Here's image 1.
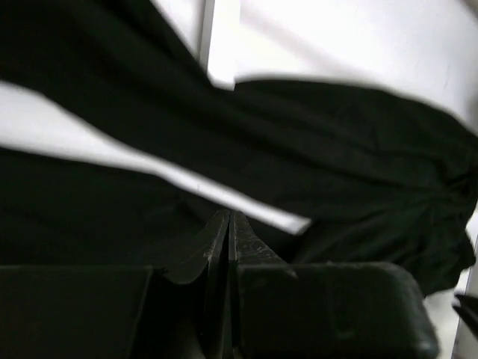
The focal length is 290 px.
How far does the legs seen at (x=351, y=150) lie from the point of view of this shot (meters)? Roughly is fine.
0.38
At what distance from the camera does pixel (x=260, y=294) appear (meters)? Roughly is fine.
0.03
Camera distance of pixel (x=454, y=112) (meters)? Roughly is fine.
0.54
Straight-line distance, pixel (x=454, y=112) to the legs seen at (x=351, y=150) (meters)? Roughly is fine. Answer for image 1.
0.31
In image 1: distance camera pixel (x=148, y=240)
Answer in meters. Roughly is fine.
0.27
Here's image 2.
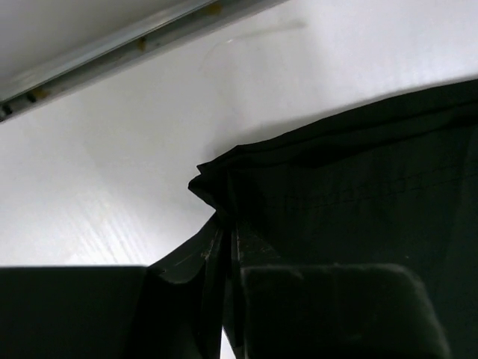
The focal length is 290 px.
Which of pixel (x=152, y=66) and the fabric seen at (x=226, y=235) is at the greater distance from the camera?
pixel (x=152, y=66)
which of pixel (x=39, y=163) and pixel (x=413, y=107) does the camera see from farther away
pixel (x=39, y=163)
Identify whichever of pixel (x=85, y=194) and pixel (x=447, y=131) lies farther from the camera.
pixel (x=85, y=194)
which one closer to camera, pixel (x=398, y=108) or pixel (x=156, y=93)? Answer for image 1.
pixel (x=156, y=93)
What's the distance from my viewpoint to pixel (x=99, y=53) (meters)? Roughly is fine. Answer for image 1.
0.23
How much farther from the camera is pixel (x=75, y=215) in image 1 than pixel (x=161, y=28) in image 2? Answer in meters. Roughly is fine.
0.07
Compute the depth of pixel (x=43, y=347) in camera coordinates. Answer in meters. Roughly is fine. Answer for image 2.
0.03
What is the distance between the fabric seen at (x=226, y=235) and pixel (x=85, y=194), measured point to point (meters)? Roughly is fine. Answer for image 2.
0.10
